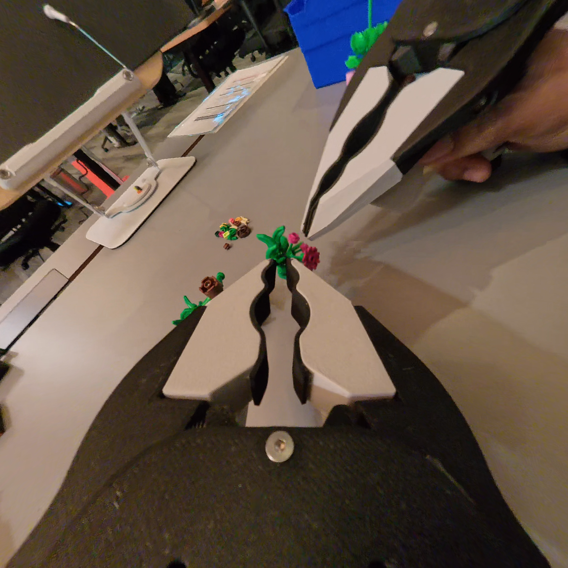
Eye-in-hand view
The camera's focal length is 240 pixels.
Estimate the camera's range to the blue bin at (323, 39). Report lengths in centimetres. About 33.5 centimetres.
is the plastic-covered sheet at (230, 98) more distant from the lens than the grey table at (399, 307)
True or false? True.
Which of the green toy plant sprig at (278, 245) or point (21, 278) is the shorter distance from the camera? The green toy plant sprig at (278, 245) sits closer.
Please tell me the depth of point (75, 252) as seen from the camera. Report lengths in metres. Estimated at 0.448 metres.
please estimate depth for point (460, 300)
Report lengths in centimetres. The camera is 15.1 centimetres from point (460, 300).
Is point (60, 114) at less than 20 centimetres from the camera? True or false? False.
